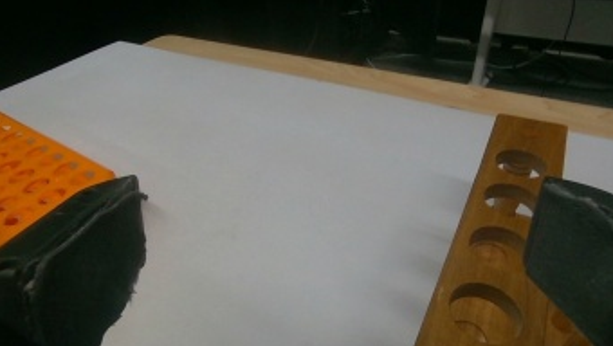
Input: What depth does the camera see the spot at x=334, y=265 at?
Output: 0.257 metres
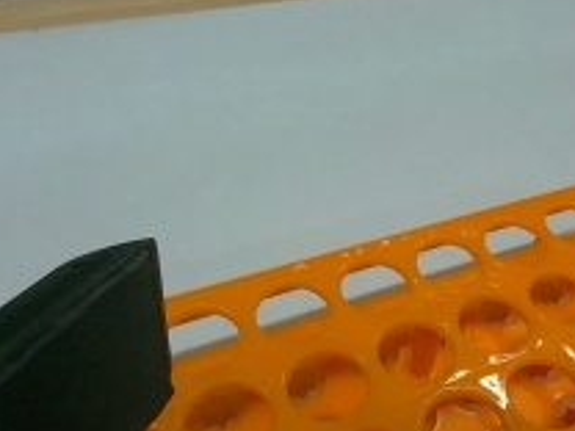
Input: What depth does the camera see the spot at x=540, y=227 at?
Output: 0.171 metres
